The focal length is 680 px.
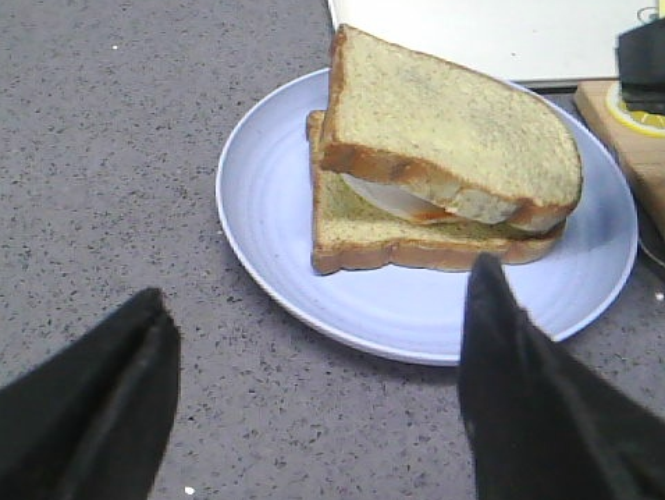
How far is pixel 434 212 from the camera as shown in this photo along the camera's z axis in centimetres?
35.2

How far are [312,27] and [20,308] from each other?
11.92 inches

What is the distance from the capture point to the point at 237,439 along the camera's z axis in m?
0.303

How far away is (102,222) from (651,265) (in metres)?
0.301

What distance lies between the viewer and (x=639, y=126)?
427 millimetres

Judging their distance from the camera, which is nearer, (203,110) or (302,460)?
(302,460)

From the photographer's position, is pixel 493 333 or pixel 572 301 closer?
pixel 493 333

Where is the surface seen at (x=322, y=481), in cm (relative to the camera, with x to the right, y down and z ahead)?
(-0.4, 9.5, 29.3)

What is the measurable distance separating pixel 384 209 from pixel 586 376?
271 mm

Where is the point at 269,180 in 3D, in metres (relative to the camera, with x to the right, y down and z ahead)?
(-0.037, -0.040, 0.395)

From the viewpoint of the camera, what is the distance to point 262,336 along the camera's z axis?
1.105 feet

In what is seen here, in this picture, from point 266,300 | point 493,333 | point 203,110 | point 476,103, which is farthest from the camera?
point 203,110

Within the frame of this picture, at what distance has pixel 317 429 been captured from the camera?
308 mm

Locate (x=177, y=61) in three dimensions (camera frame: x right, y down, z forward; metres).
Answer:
(-0.112, -0.135, 0.482)

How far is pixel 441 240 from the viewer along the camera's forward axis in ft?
1.151

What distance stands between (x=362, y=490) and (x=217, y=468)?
0.198ft

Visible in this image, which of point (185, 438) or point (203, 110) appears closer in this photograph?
point (185, 438)

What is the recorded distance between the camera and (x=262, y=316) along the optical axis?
1.130 ft

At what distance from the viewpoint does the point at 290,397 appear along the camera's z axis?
1.039 ft

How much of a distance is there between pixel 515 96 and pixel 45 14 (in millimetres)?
359

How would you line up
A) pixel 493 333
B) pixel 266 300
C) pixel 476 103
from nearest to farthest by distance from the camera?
pixel 493 333, pixel 266 300, pixel 476 103

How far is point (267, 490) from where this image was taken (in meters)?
0.290

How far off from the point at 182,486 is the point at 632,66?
24.4 centimetres
